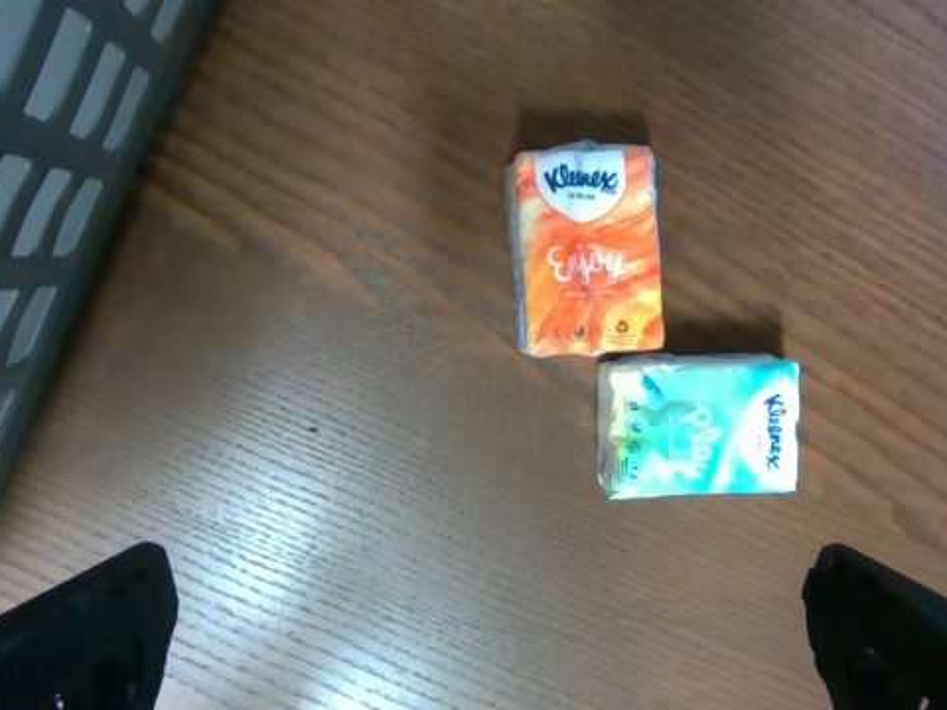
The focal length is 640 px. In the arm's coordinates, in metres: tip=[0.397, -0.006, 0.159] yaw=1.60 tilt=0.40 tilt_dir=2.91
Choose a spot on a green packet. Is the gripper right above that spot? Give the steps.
Green packet: at (697, 413)
Going straight down, the gripper lands at: (437, 412)
Error right in the picture ~ 0.094 m
Error up in the picture ~ 0.004 m
Picture right, in the arm's axes = (cos(yaw), sin(yaw)) = (cos(1.60), sin(1.60)) = (-0.029, 1.000)
Picture up, in the arm's axes = (-sin(yaw), cos(yaw)) = (-1.000, -0.029)
Move = error right * picture right + error up * picture up = 0.094 * (-0.029, 1.000) + 0.004 * (-1.000, -0.029) = (-0.007, 0.094) m
Goal = tip + move = (0.397, -0.006) + (-0.007, 0.094) = (0.390, 0.088) m
Distance to move = sqrt((-0.007)**2 + 0.094**2) = 0.094 m
Lined up (within 0.02 m)? 0.094 >= 0.02, so no
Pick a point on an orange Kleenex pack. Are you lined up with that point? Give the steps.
Orange Kleenex pack: at (582, 184)
Going straight down, the gripper lands at: (437, 412)
Error right in the picture ~ 0.050 m
Error up in the picture ~ 0.087 m
Picture right, in the arm's axes = (cos(yaw), sin(yaw)) = (cos(1.60), sin(1.60)) = (-0.029, 1.000)
Picture up, in the arm's axes = (-sin(yaw), cos(yaw)) = (-1.000, -0.029)
Move = error right * picture right + error up * picture up = 0.050 * (-0.029, 1.000) + 0.087 * (-1.000, -0.029) = (-0.088, 0.047) m
Goal = tip + move = (0.397, -0.006) + (-0.088, 0.047) = (0.309, 0.041) m
Distance to move = sqrt((-0.088)**2 + 0.047**2) = 0.100 m
Lined up (within 0.02 m)? 0.100 >= 0.02, so no
